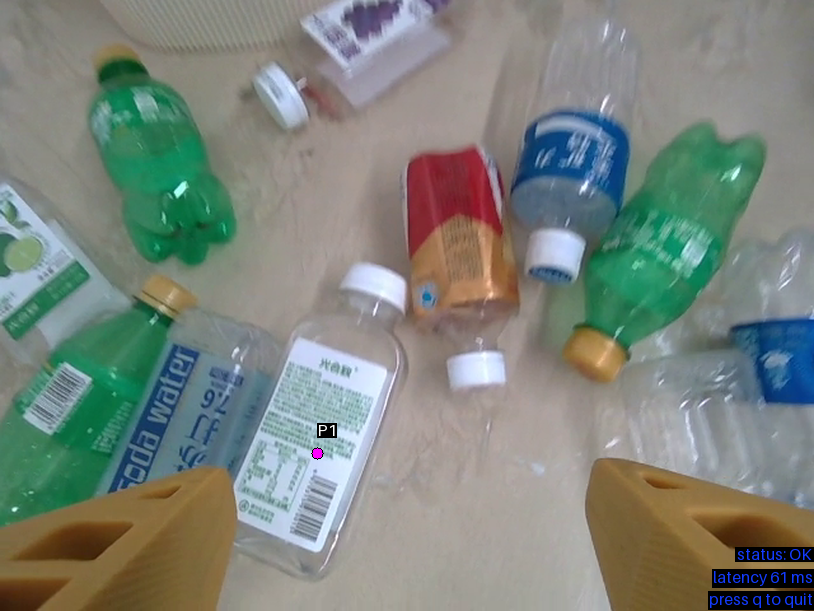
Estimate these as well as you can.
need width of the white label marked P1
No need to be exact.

Somewhere near 52 millimetres.

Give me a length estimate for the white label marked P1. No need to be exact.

It's 91 millimetres long.

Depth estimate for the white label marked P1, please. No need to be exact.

244 millimetres from the camera.

